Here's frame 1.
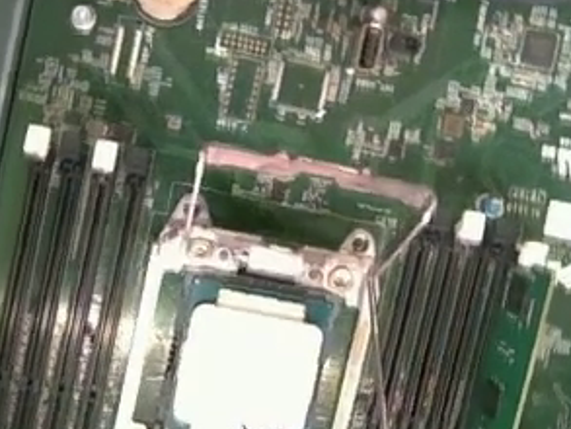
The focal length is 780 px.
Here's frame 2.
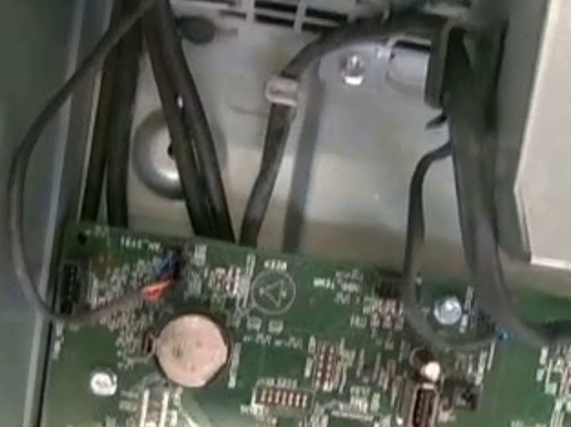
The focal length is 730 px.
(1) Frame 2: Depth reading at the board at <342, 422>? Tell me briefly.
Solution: Maybe 20.8 centimetres.
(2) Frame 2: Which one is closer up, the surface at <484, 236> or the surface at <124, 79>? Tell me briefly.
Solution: The surface at <484, 236> is closer to the camera.
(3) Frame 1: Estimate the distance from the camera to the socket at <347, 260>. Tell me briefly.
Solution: About 25.5 centimetres.
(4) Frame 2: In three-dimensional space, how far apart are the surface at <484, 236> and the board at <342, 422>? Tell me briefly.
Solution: Looks like 9.3 centimetres.
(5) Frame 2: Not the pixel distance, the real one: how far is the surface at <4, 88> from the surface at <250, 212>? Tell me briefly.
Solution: 8.3 centimetres or so.
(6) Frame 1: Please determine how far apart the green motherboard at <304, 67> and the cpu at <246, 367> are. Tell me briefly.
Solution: My estimate is 9.9 centimetres.
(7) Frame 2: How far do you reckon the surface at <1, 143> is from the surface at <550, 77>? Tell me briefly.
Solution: Somewhere around 11.2 centimetres.
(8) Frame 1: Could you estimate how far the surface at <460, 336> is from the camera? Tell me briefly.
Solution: It's roughly 26.2 centimetres from the lens.
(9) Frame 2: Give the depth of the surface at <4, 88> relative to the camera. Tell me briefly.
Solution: It's about 15.6 centimetres away.
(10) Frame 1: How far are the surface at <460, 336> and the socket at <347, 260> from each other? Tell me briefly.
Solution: Around 4.6 centimetres.
